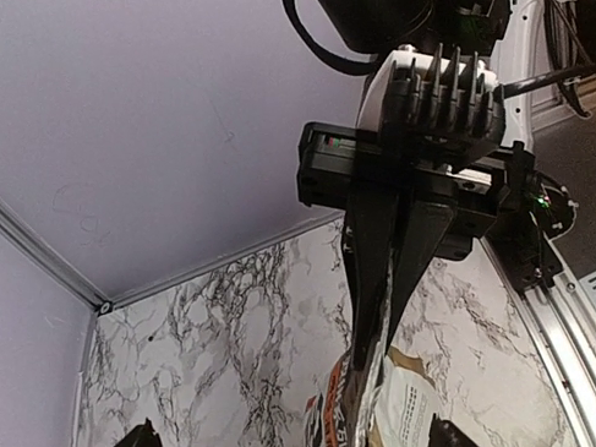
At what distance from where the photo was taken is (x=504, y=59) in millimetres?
386

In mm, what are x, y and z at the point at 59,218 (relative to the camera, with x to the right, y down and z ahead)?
(-438, -11, 673)

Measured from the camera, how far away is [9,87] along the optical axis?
49.8 centimetres

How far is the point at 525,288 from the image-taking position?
45.1 centimetres

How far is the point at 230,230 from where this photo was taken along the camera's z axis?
0.742 meters

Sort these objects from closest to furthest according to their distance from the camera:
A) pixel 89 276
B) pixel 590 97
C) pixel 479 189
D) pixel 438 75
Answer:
1. pixel 438 75
2. pixel 479 189
3. pixel 590 97
4. pixel 89 276

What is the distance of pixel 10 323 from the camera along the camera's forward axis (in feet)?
1.913

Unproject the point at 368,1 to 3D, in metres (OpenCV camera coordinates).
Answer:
(0.034, -0.106, 0.177)

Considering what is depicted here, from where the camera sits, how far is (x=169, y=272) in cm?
77.4

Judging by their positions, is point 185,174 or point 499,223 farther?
point 185,174

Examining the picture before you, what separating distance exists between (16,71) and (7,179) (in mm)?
208

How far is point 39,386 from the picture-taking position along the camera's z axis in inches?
23.03

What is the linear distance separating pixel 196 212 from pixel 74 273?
31.1 cm

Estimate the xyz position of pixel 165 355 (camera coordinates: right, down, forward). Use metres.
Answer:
(-0.212, 0.212, 0.619)

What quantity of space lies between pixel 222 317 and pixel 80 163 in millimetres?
342

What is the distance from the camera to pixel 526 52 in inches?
14.89

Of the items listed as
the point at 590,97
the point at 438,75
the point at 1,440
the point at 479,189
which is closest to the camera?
the point at 438,75

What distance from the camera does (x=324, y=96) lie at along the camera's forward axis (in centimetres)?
59.3

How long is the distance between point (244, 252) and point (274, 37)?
38.9 centimetres

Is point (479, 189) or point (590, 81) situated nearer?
point (479, 189)

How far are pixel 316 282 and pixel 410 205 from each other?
43.7 cm

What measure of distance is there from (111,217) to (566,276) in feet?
2.344

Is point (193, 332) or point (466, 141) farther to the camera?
point (193, 332)
